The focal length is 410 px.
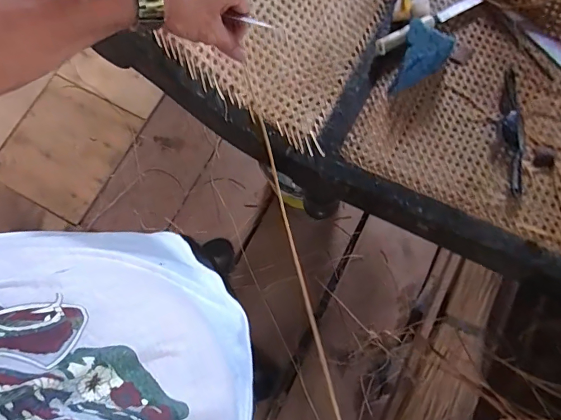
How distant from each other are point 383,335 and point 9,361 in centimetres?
114.2

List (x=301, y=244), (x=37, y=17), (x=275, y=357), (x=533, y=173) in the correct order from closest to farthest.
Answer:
1. (x=37, y=17)
2. (x=533, y=173)
3. (x=275, y=357)
4. (x=301, y=244)

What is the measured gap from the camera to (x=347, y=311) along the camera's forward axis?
1243 millimetres

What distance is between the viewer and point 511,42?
24.99 inches

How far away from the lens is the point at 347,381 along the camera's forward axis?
123.9 centimetres

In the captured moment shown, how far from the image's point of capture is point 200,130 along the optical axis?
4.558 feet

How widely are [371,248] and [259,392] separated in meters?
0.553

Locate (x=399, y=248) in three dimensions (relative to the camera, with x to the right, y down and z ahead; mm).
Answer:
(378, 123, 1294)

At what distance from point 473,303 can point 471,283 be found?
2.20 inches

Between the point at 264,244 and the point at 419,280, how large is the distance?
1.645 feet

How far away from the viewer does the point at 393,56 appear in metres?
0.634

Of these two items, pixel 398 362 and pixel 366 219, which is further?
pixel 366 219

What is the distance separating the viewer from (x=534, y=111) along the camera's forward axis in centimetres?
60.5

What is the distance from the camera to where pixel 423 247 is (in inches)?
50.03

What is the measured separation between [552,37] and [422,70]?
0.237 m

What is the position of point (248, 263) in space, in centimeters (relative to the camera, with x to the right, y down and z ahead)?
(-10.2, 17.2, 131.0)

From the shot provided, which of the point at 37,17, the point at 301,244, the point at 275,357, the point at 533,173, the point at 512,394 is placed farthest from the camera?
the point at 301,244

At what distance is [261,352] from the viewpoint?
1194 mm

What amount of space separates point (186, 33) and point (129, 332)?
0.287m

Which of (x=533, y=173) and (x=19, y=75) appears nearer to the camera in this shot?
(x=19, y=75)

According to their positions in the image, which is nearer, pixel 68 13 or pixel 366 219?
pixel 68 13

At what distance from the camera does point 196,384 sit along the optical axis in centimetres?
29.5

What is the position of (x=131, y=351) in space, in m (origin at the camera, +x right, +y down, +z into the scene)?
(-0.094, 0.089, 0.256)
